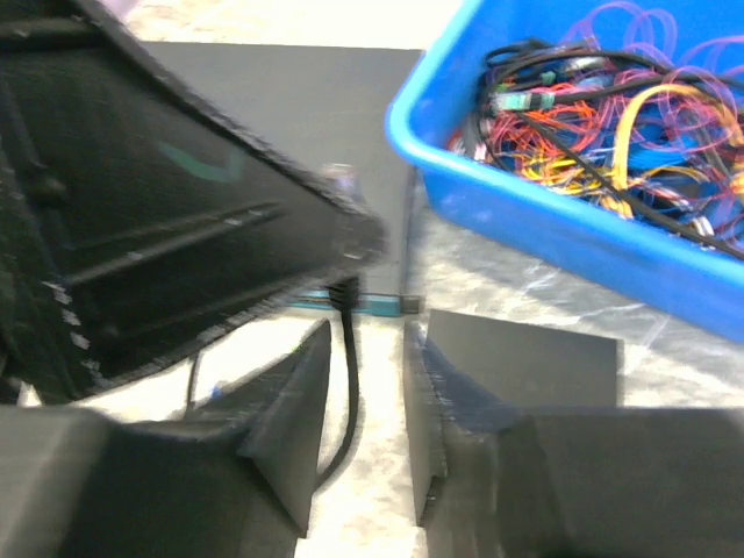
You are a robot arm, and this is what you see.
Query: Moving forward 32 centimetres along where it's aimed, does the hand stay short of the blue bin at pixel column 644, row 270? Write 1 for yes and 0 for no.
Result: 0
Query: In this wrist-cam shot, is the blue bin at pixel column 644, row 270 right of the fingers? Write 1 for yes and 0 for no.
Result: 1
